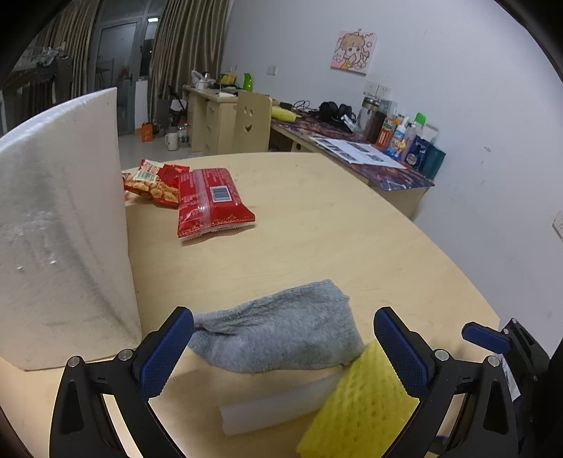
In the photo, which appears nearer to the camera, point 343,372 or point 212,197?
point 343,372

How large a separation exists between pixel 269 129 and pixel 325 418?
827 mm

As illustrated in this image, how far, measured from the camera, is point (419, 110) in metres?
0.720

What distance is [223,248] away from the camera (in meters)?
0.225

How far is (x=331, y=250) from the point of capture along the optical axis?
0.261 meters

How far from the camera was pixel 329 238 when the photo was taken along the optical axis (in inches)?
10.93

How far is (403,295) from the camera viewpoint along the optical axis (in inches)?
9.08

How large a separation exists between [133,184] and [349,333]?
29.6cm

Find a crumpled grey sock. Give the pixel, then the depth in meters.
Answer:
[282, 331], 0.133 meters

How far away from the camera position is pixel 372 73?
83.0 centimetres

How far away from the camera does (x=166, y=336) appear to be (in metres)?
0.076

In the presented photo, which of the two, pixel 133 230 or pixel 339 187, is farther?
pixel 339 187

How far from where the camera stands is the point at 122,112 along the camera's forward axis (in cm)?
213.2

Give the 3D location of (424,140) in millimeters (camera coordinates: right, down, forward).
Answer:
(624, -464, 724)

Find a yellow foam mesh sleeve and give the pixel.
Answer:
(359, 409)

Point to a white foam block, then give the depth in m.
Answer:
[278,405], 0.120 m

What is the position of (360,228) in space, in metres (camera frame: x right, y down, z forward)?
(0.117, -0.025, 0.314)

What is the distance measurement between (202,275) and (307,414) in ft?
0.498

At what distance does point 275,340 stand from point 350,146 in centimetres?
73.8

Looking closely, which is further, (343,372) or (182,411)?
(343,372)
